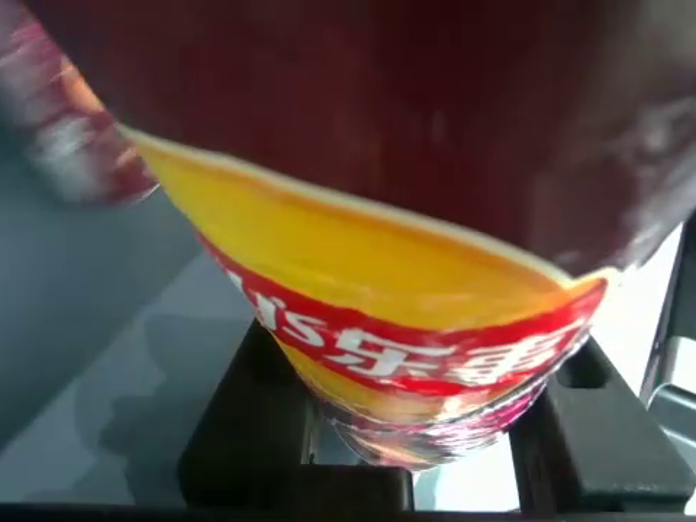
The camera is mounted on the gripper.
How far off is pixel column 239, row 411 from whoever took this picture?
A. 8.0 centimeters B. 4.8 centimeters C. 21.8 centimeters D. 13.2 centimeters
A
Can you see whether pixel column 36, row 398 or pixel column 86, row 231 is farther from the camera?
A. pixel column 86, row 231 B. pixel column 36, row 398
A
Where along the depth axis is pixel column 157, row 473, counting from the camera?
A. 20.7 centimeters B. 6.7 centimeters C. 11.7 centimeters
A
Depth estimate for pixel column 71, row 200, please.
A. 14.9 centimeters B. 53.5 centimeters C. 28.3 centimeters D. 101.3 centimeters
C
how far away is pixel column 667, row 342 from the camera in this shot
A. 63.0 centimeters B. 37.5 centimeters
B
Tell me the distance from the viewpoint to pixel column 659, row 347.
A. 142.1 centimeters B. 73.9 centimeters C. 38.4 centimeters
C
